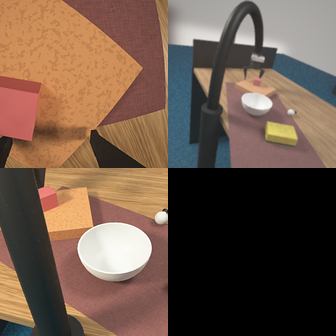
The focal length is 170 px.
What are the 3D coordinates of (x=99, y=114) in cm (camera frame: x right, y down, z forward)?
(1.7, 3.2, 18.0)

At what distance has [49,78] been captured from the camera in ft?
0.533

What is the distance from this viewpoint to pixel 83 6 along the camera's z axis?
0.182m

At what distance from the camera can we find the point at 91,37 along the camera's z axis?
0.162m

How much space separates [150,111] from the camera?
22.7 centimetres

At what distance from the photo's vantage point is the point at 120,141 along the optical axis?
22.8cm

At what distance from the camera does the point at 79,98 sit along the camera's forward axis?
6.79 inches

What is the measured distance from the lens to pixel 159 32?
0.676ft

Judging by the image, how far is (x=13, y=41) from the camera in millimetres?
149

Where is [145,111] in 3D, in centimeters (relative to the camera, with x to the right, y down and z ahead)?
(8.4, 3.7, 22.5)

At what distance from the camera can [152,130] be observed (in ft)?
0.774
